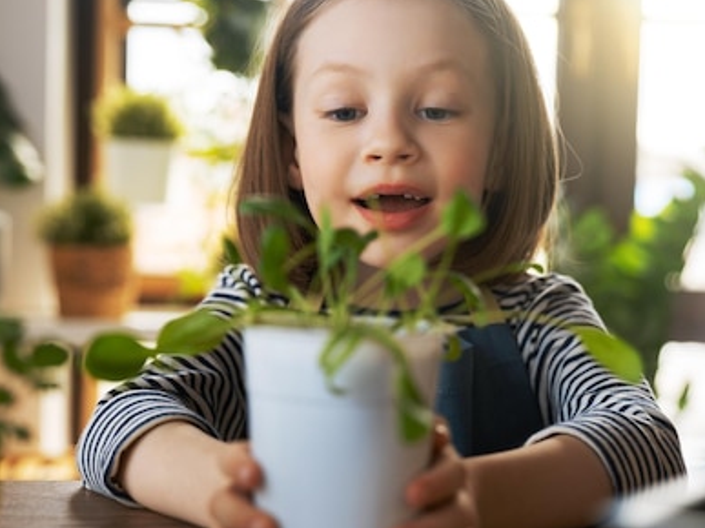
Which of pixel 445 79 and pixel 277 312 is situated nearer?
pixel 277 312

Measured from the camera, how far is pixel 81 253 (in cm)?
262

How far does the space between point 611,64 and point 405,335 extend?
8.48 feet

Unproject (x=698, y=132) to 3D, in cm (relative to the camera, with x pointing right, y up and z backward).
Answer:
(88, 33, -308)

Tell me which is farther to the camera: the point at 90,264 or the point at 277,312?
the point at 90,264

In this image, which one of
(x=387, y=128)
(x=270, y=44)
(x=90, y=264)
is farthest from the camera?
(x=90, y=264)

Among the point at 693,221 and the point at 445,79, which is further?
the point at 693,221

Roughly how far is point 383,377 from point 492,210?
73cm

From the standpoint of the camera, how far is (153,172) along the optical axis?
2.74 m

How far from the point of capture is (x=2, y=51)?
9.17ft

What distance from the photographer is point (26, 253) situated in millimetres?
2848

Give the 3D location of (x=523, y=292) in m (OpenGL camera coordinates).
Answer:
(0.17, -0.03, -1.23)

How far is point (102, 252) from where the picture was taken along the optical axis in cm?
264

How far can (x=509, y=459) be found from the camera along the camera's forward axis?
83 centimetres

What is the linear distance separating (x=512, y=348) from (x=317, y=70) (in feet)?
1.07

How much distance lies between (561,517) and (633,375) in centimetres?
22

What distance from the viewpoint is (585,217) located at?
9.26 ft

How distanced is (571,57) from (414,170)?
209 cm

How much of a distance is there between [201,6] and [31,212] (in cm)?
61

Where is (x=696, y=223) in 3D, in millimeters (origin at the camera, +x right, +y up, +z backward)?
(788, 94, -2786)

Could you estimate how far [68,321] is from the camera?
8.63ft

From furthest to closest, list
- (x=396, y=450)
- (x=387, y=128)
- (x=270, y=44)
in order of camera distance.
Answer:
1. (x=270, y=44)
2. (x=387, y=128)
3. (x=396, y=450)

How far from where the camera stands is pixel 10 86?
9.17 ft
